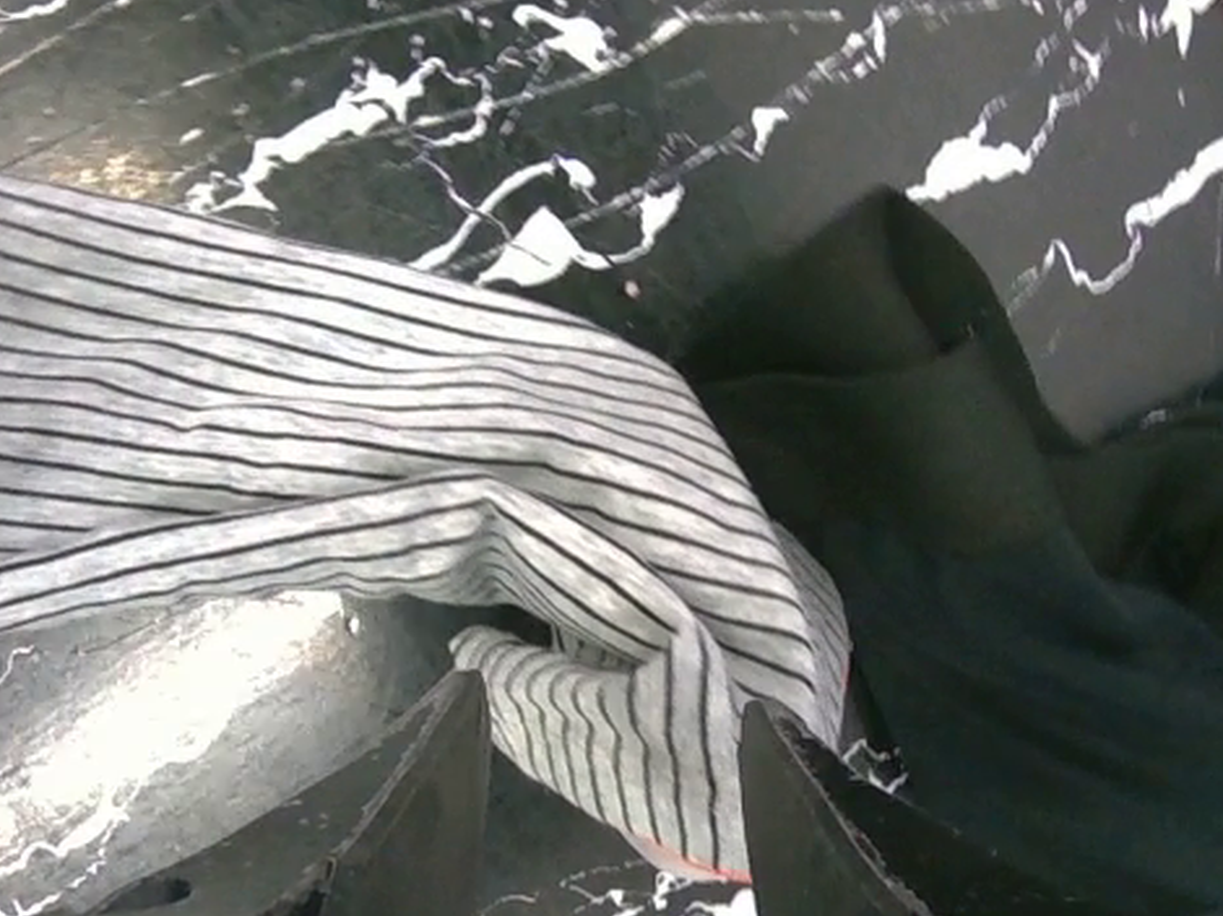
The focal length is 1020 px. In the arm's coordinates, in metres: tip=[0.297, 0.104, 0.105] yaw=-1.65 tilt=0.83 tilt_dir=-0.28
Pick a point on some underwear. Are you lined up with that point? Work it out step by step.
Underwear: pixel (607, 737)
Going straight down, the gripper lands at: (566, 685)
Offset right in the image: about 0.006 m
Offset up in the image: about -0.009 m
Image right, in the arm's axes = (cos(yaw), sin(yaw)) = (cos(-1.65), sin(-1.65)) = (-0.079, -0.997)
Image up, in the arm's axes = (-sin(yaw), cos(yaw)) = (0.997, -0.079)
Move = offset right * image right + offset up * image up = 0.006 * (-0.079, -0.997) + (-0.009) * (0.997, -0.079) = (-0.009, -0.005) m
New position = tip + move = (0.297, 0.104) + (-0.009, -0.005) = (0.288, 0.099) m
Length of the move = sqrt((-0.009)^2 + (-0.005)^2) = 0.010 m
Lined up (within 0.02 m)? 0.010 < 0.02, so yes
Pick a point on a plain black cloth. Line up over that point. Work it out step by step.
Plain black cloth: pixel (1023, 631)
Going straight down, the gripper lands at: (566, 685)
Offset right in the image: about 0.091 m
Offset up in the image: about 0.007 m
Image right, in the arm's axes = (cos(yaw), sin(yaw)) = (cos(-1.65), sin(-1.65)) = (-0.079, -0.997)
Image up, in the arm's axes = (-sin(yaw), cos(yaw)) = (0.997, -0.079)
Move = offset right * image right + offset up * image up = 0.091 * (-0.079, -0.997) + 0.007 * (0.997, -0.079) = (0.000, -0.091) m
New position = tip + move = (0.297, 0.104) + (0.000, -0.091) = (0.297, 0.013) m
Length of the move = sqrt(0.000^2 + (-0.091)^2) = 0.091 m
Lined up before moving (within 0.02 m)? 0.091 >= 0.02, so no
